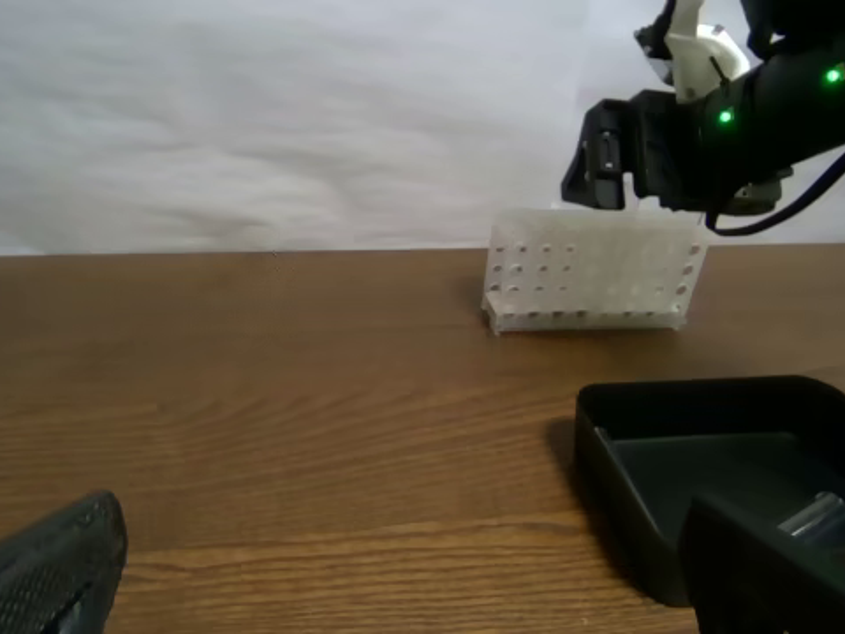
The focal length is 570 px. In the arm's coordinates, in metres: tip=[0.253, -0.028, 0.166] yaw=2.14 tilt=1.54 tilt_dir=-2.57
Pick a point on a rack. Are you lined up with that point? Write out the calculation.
Rack: pixel (595, 284)
Spot straight below the gripper: below the picture
Gap right in the picture: about 0.151 m
Gap up in the picture: about 0.389 m
Picture right, in the arm's axes = (cos(yaw), sin(yaw)) = (cos(2.14), sin(2.14)) = (-0.539, 0.842)
Picture up, in the arm's axes = (-sin(yaw), cos(yaw)) = (-0.842, -0.539)
Move = gap right * picture right + gap up * picture up = 0.151 * (-0.539, 0.842) + 0.389 * (-0.842, -0.539) = (-0.409, -0.083) m
Goal = tip + move = (0.253, -0.028) + (-0.409, -0.083) = (-0.156, -0.111) m
Distance to move = sqrt((-0.409)^2 + (-0.083)^2) = 0.417 m
Lined up (within 0.02 m)? 0.417 >= 0.02, so no
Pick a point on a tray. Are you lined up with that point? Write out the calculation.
Tray: pixel (622, 476)
Spot straight below the gripper: below the picture
Gap right in the picture: about 0.114 m
Gap up in the picture: about 0.165 m
Picture right, in the arm's axes = (cos(yaw), sin(yaw)) = (cos(2.14), sin(2.14)) = (-0.539, 0.842)
Picture up, in the arm's axes = (-sin(yaw), cos(yaw)) = (-0.842, -0.539)
Move = gap right * picture right + gap up * picture up = 0.114 * (-0.539, 0.842) + 0.165 * (-0.842, -0.539) = (-0.200, 0.007) m
Goal = tip + move = (0.253, -0.028) + (-0.200, 0.007) = (0.053, -0.021) m
Distance to move = sqrt((-0.200)^2 + 0.007^2) = 0.200 m
Lined up (within 0.02 m)? 0.200 >= 0.02, so no
